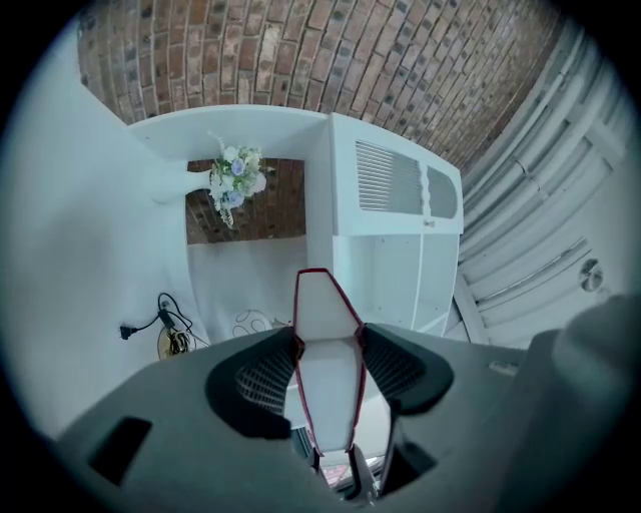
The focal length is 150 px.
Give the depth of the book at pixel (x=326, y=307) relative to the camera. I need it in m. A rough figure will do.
0.11m.
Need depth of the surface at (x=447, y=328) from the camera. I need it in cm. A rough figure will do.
105cm.
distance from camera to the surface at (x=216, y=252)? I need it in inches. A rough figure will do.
35in.
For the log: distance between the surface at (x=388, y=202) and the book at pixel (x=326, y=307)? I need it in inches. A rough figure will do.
14in.
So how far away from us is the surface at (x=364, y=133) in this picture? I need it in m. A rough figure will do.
0.32m.
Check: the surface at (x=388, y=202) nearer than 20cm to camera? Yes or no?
No.
